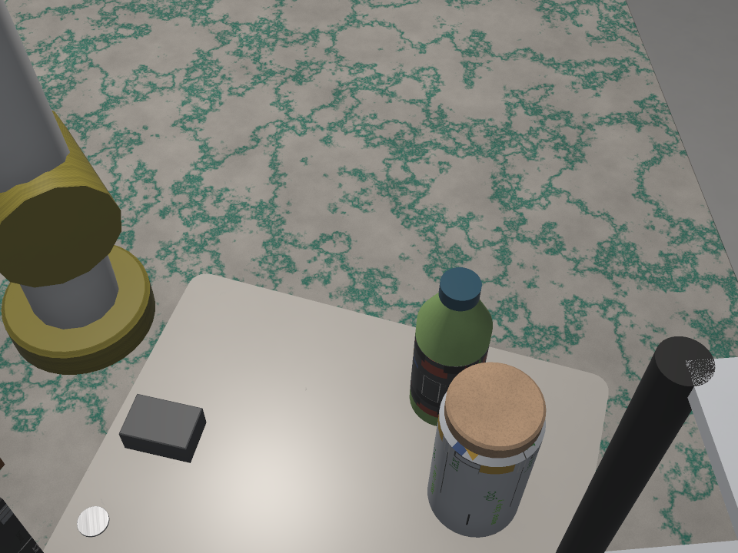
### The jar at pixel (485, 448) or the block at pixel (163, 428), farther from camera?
block

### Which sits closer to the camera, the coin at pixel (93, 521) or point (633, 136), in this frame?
coin at pixel (93, 521)

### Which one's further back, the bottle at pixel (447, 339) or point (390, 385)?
point (390, 385)

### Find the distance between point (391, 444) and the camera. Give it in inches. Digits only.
28.9

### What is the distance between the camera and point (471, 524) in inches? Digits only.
26.1

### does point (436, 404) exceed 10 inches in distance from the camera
yes

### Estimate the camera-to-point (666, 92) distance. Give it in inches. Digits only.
76.7

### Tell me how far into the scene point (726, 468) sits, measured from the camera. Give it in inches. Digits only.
11.7

